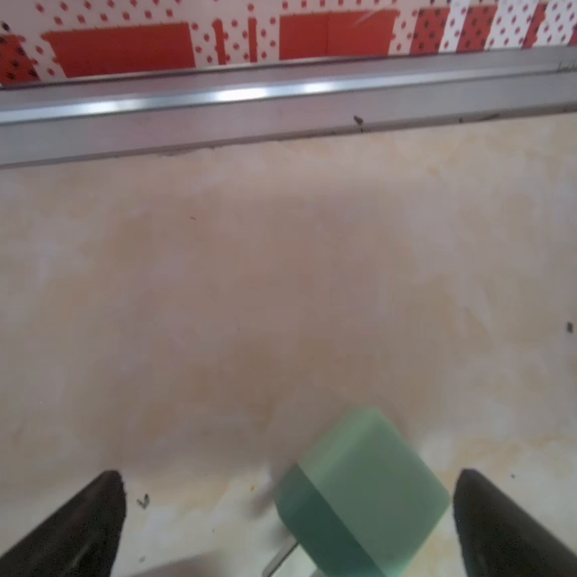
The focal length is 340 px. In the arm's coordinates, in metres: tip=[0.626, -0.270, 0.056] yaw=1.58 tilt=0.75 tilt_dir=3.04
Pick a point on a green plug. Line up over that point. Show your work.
Green plug: at (363, 502)
Where the gripper would land: (276, 469)
Offset right in the picture ≈ 0.026 m
Offset up in the picture ≈ -0.005 m
Picture right, in the arm's axes = (cos(yaw), sin(yaw)) = (cos(1.58), sin(1.58)) = (-0.009, 1.000)
Picture up, in the arm's axes = (-sin(yaw), cos(yaw)) = (-1.000, -0.009)
Move = offset right × picture right + offset up × picture up = 0.026 × (-0.009, 1.000) + (-0.005) × (-1.000, -0.009) = (0.005, 0.026) m
Goal = tip + move = (0.626, -0.270) + (0.005, 0.026) = (0.631, -0.244) m
Distance to move = √(0.005² + 0.026²) = 0.026 m
Already lined up (within 0.02 m)? 0.026 ≥ 0.02, so no
